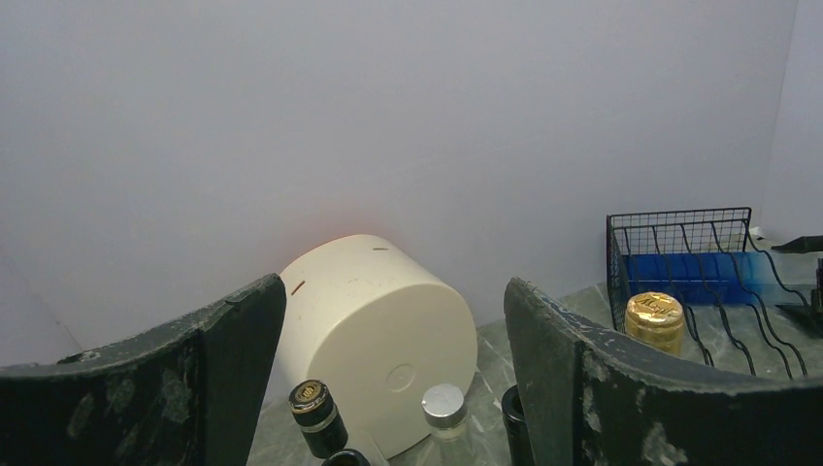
If the gold-capped bottle located at (655, 322) were turned to face toward the silver cap located at (444, 405), which way would it face in the image, left or right?
left

If the image were rotated 180 degrees, which side of the silver cap located at (444, 405) would the gold-capped bottle located at (655, 322) be on, left or right?
left

Sweeping a ruler's edge top-to-bottom across the picture, which object does it meet first, the silver cap located at (444, 405) or the gold-capped bottle located at (655, 322)?
the gold-capped bottle

If y increases upward from the bottom of the image, is the y of the gold-capped bottle located at (655, 322) minus the y of the silver cap located at (444, 405) positive or negative?
positive

